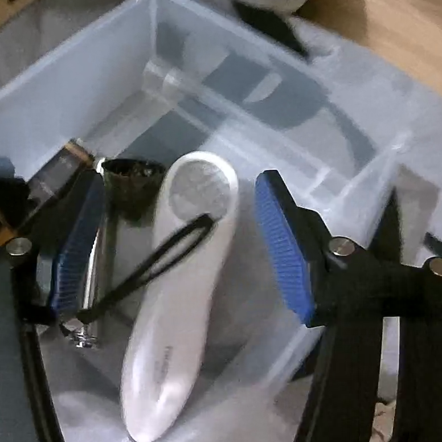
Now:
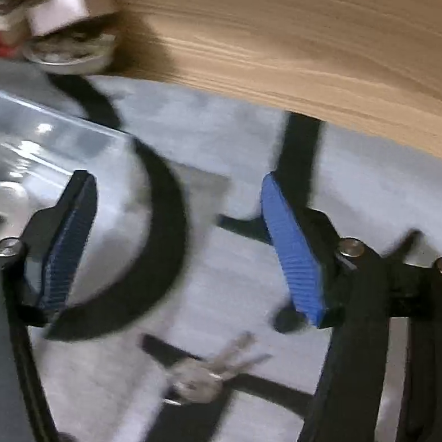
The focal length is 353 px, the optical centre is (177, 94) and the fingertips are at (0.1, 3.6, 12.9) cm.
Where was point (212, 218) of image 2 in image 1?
[421, 235]
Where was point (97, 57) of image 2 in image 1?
out of view
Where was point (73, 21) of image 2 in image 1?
out of view
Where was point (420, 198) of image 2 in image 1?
out of view
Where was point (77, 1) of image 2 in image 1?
out of view
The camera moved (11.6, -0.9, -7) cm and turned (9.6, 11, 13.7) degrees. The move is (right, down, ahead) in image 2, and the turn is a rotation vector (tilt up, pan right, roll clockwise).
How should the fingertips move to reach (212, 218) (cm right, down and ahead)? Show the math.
Same point in image 1: (421, 235)
Lens distortion: too large to triangulate
Depth ≈ 25.8 cm
Right of the camera ≈ 2.6 cm
Down from the camera ≈ 9.5 cm
From the fingertips = (right, down, depth) - fingertips = (2.6, 9.5, 25.8) - (0.1, 3.6, 12.9) = (2.5, 5.9, 12.9) cm
Would closing now pinch that exact spot? no
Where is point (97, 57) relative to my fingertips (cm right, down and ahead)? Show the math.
Same point in image 1: out of view, so can't triangulate
Depth ≈ 36.6 cm
Right of the camera ≈ -8.5 cm
Down from the camera ≈ -4.0 cm
From the fingertips = (right, down, depth) - fingertips = (-8.5, -4.0, 36.6) - (0.1, 3.6, 12.9) = (-8.6, -7.6, 23.7) cm
Would closing now pinch that exact spot? no
